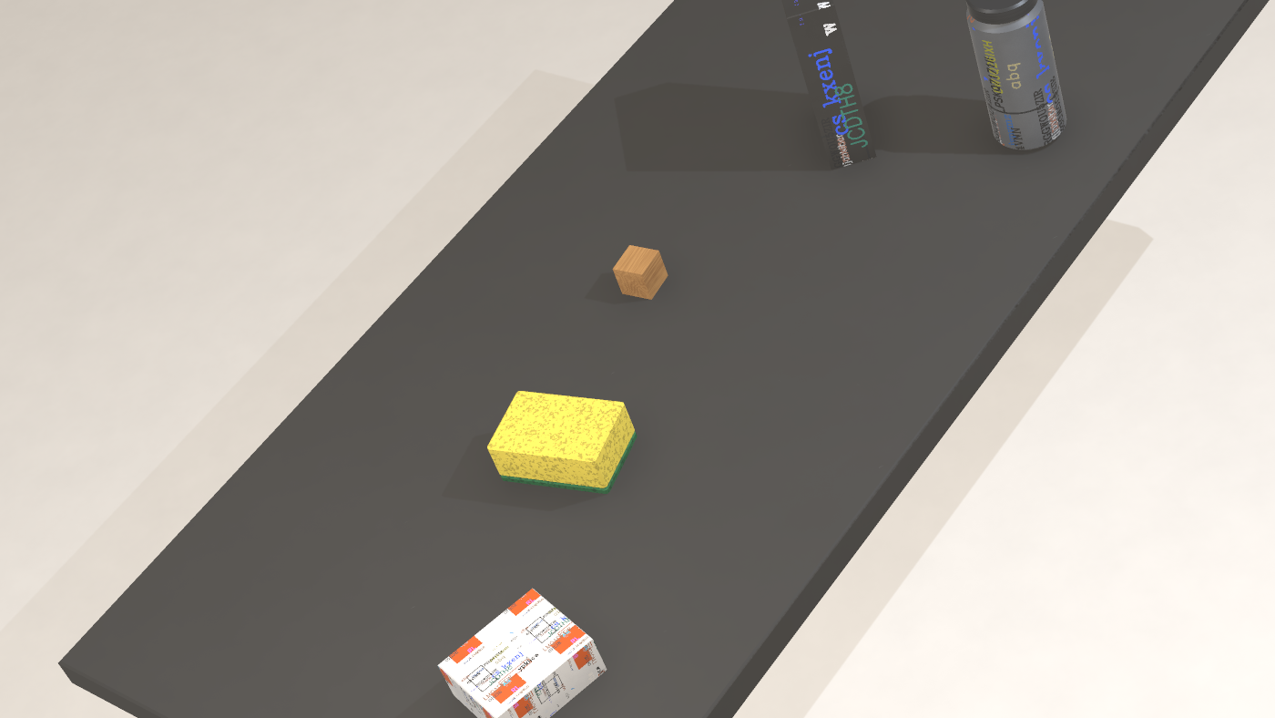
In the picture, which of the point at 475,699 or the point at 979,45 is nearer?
the point at 475,699

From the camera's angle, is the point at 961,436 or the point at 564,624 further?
the point at 961,436

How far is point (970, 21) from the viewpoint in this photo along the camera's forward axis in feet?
6.45

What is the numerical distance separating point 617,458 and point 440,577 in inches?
6.43

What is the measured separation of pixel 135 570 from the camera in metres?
2.88

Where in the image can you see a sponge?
(563,442)

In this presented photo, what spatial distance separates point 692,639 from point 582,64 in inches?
66.12

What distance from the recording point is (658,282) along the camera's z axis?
80.47 inches

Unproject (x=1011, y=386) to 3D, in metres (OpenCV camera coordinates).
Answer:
(0.411, 0.031, 2.705)

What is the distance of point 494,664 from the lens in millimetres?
1757

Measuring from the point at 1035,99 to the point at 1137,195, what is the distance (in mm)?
903

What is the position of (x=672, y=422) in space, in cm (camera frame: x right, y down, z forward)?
(2.8, 5.0, 193.2)

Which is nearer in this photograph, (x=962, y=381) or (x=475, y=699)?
(x=475, y=699)

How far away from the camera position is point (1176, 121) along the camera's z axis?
205.2 cm

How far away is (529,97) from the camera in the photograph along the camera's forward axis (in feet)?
10.89

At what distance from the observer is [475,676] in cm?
175.4

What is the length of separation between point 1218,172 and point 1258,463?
1.484 feet

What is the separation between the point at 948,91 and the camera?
212.0 cm
